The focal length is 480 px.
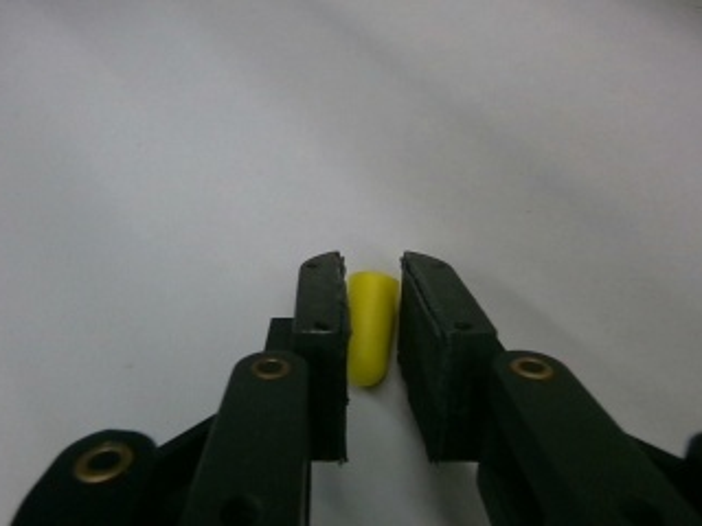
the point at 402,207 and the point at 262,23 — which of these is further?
the point at 262,23

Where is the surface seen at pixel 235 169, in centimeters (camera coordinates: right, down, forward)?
(-3.3, -2.7, 13.6)

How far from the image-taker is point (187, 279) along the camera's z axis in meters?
0.12

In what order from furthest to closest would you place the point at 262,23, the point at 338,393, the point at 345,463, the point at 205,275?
the point at 262,23
the point at 205,275
the point at 345,463
the point at 338,393

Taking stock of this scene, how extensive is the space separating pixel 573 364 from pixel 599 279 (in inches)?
0.88

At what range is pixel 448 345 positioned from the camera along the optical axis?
0.235 feet

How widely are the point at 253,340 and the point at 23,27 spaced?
157 millimetres

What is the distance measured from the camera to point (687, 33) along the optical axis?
0.473ft

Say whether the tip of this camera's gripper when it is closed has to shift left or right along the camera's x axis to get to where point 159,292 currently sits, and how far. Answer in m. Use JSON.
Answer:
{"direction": "left", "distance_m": 0.054}

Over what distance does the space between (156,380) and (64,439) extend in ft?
0.08

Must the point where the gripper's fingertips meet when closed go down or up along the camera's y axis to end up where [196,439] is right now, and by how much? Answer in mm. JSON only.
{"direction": "down", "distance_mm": 18}

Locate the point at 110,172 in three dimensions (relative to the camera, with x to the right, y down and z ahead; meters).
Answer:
(-0.072, -0.027, 0.140)

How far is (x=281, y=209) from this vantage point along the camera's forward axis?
0.13 m

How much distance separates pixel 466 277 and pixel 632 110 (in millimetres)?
70

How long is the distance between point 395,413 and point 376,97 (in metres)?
0.09

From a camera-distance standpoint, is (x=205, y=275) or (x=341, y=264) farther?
(x=205, y=275)

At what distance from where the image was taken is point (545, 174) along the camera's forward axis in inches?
5.03

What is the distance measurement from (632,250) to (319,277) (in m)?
0.08

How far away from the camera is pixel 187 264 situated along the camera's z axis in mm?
125

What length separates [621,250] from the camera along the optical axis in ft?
0.38

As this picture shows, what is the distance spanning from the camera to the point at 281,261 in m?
0.12

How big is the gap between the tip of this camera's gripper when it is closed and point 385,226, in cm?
2.1

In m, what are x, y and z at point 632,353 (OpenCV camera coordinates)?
(0.062, 0.020, 0.107)

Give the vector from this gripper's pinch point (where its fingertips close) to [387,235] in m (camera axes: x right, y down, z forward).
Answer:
(0.005, -0.014, 0.011)

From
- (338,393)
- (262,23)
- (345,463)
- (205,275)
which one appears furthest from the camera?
(262,23)

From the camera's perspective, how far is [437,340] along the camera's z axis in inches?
2.92

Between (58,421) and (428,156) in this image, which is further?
(428,156)
